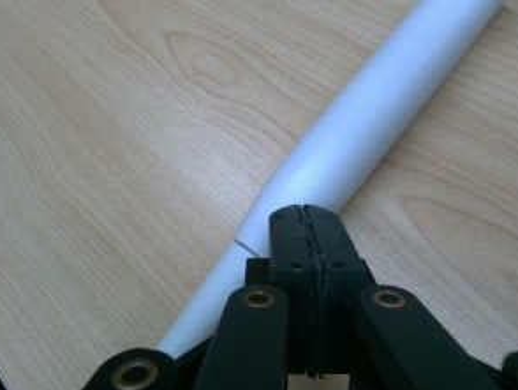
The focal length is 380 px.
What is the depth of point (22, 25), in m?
0.19
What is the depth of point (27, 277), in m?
0.14
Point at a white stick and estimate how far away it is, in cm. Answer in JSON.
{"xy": [372, 113], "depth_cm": 12.6}
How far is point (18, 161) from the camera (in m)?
0.15
